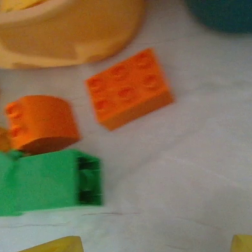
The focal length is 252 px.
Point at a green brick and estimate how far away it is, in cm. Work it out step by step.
Position in the image: (39, 181)
Edge pixels: (34, 155), (35, 210)
Span in the image = sqrt((35 - 34)^2 + (210 - 155)^2) = 55 px
Real span: about 3.1 cm
Distance from the camera = focal length * real span / span in the image = 252 * 3.1 / 55 = 14.2 cm
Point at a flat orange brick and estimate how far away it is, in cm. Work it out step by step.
Position in the image: (129, 86)
Edge pixels: (93, 106), (162, 74)
Span in the image = sqrt((162 - 93)^2 + (106 - 74)^2) = 76 px
Real span: about 4.5 cm
Distance from the camera = focal length * real span / span in the image = 252 * 4.5 / 76 = 14.9 cm
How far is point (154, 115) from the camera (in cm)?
16.2
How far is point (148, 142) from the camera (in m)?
0.159
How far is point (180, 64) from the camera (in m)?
0.165
